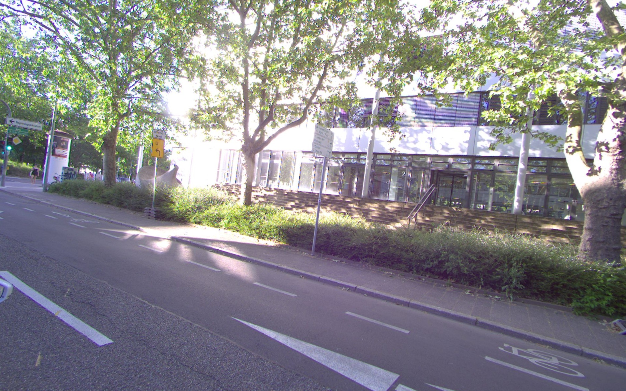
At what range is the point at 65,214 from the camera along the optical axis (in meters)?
12.3

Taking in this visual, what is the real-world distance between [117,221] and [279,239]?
629 centimetres

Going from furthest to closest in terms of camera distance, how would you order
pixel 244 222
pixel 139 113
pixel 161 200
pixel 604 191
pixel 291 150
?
pixel 291 150 > pixel 139 113 > pixel 161 200 > pixel 244 222 > pixel 604 191

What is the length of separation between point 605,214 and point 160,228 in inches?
471

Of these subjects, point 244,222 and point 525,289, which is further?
point 244,222

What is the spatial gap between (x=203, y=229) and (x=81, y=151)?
4315cm

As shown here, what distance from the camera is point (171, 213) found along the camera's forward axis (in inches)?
500

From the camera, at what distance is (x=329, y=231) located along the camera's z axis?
9.72m

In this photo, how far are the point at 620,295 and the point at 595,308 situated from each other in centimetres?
47

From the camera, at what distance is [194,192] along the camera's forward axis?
13.6 metres

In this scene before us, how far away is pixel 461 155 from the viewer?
63.7ft

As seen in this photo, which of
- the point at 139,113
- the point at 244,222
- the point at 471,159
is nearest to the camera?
the point at 244,222

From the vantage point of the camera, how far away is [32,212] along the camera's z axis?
11.5 metres

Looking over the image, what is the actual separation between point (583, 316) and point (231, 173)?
79.9ft

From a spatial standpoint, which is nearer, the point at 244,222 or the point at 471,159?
the point at 244,222

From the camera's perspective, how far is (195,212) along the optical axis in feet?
40.7

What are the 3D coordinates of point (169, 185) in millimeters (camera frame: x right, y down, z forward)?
(-7225, -881, 16013)

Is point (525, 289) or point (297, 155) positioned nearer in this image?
point (525, 289)

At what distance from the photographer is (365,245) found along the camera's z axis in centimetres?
881

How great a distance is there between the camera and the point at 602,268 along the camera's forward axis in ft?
20.8

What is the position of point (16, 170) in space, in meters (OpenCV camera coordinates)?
(-34.65, -3.81, 37.37)

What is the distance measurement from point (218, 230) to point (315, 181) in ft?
53.8

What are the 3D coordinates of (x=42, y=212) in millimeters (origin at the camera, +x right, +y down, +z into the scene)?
(-9919, 308, 11748)
